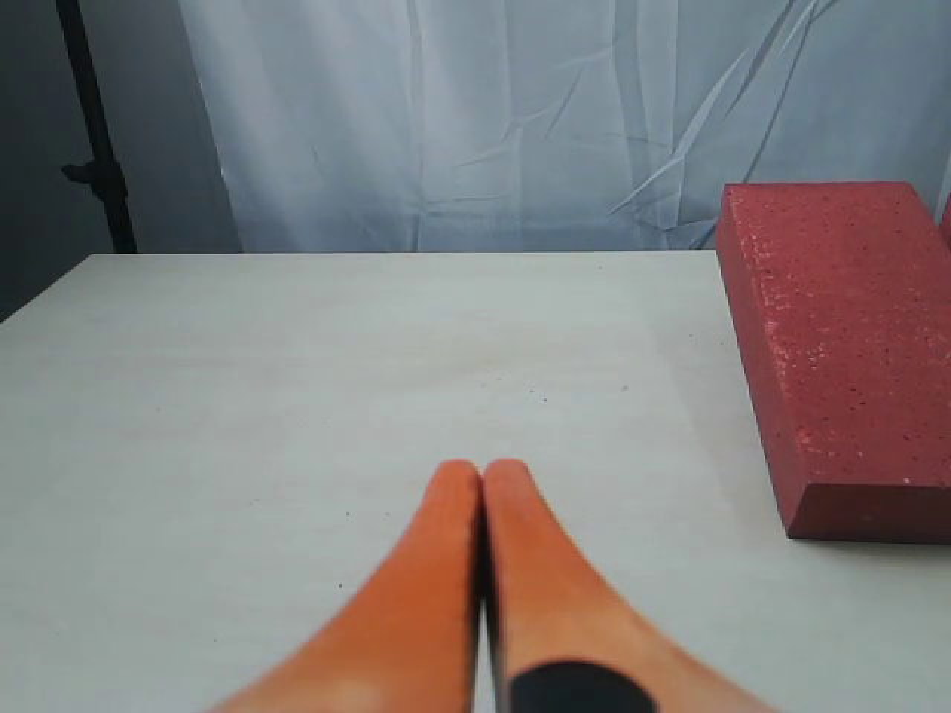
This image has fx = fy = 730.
The off-center distance of the brick at [837, 268] from the gripper centerline is 8.4 inches right.
